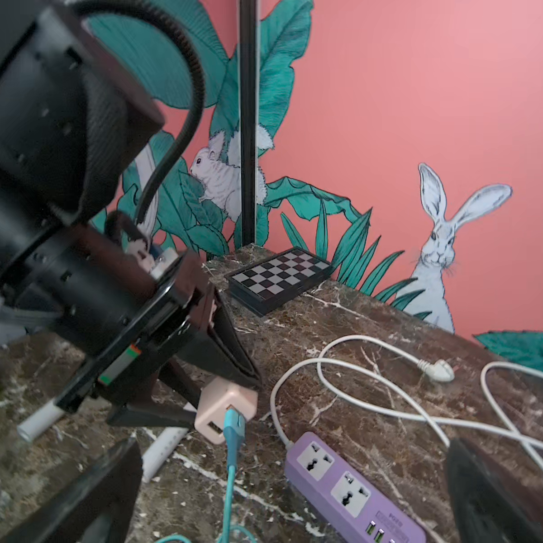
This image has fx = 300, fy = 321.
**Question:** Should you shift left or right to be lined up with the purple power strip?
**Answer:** right

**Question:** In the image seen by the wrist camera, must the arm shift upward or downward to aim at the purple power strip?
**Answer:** down

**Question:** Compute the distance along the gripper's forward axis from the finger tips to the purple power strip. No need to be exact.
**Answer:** 133 mm

